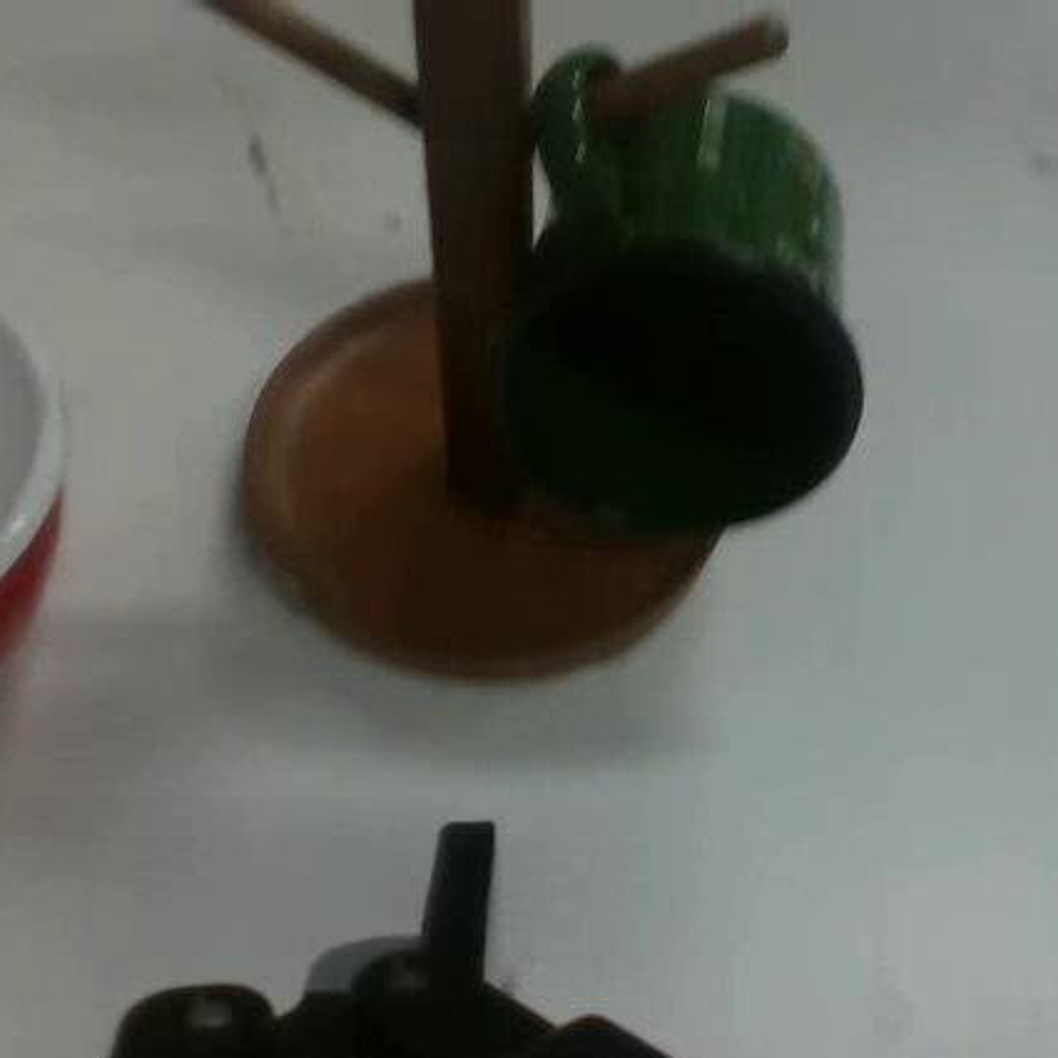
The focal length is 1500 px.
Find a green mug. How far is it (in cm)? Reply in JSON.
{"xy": [678, 359], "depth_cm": 39.5}
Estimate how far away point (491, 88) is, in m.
0.330
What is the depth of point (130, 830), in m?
0.408
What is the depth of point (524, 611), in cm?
43.4
